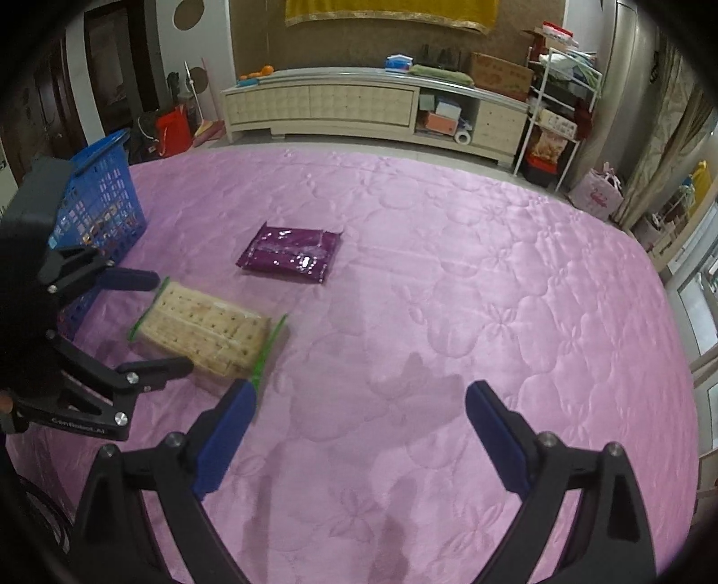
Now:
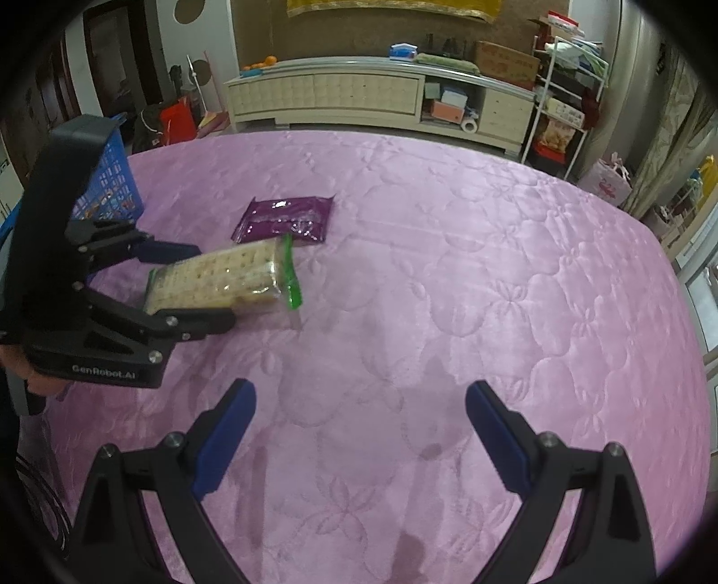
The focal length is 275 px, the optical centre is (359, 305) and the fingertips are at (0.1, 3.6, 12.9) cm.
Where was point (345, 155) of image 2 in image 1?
[345, 177]
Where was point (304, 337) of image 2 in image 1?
[313, 360]
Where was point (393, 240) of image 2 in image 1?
[392, 266]
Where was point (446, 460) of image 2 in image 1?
[443, 469]
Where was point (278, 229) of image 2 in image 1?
[283, 262]
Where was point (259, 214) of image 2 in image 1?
[267, 242]
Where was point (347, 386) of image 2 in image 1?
[354, 405]
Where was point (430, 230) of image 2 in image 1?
[427, 256]
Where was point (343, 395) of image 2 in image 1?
[351, 413]
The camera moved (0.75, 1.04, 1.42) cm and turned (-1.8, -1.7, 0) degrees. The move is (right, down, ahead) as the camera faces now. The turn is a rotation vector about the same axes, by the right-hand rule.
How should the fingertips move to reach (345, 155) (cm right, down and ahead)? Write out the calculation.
In image 1: (345, 177)
Lens distortion: too large to triangulate
Depth by eye ≈ 26.6 cm
Right of the camera ≈ -1.5 cm
Down from the camera ≈ -16.3 cm
From the fingertips = (right, down, depth) − fingertips = (-1.5, -16.3, 26.6) − (0.1, 3.6, 12.9) = (-1.6, -19.9, 13.7) cm
Between the fingers? no
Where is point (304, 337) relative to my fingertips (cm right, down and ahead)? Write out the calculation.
In image 1: (313, 360)
Lens distortion: small
With the camera's turn undone = (313, 360) rotated by (1.8, 1.7, 0) degrees = (322, 351)
Parallax in x = 322 − 304 = 18 px
Pixels from centre = 322 − 359 = -37 px
Depth = (focal length × move right − pixels from centre × move ahead) ÷ parallax = (275 × 0.75 − (-37) × 1.42) ÷ 18 = (206.25 − (-52.54)) ÷ 18 = 258.79 ÷ 18 = 14.4 cm
Right of the camera = (x − centre x) × depth ÷ focal length = (304 − 359) × 14.4 ÷ 275 = -2.9 cm
Down from the camera = (y − centre y) × depth ÷ focal length = (337 − 305) × 14.4 ÷ 275 = 1.7 cm
From the fingertips = (right, down, depth) − fingertips = (-2.9, 1.7, 14.4) − (0.1, 3.6, 12.9) = (-3.0, -1.9, 1.5) cm
Between the fingers? no
